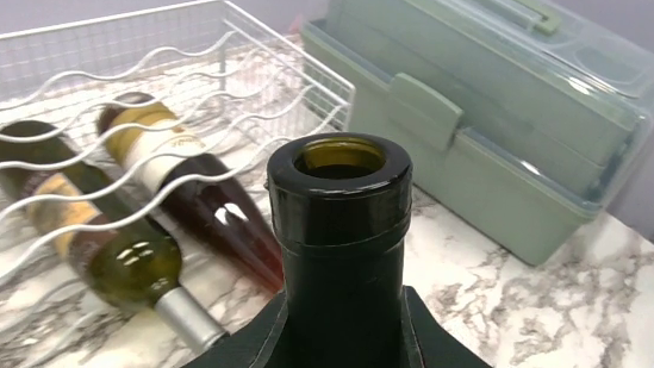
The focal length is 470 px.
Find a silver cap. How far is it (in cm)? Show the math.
Location: (179, 309)
Endpoints: (177, 332), (202, 307)
Apparent size = √((202 − 177)² + (332 − 307)²) = 35 px
Actual size ≈ 2.5 cm
Depth = focal length × actual size / apparent size = 470 × 2.5 / 35 = 33.6 cm
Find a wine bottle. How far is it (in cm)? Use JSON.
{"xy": [340, 187], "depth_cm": 8.4}
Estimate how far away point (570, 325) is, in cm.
50.8
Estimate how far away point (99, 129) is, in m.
0.449
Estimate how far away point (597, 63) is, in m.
0.459
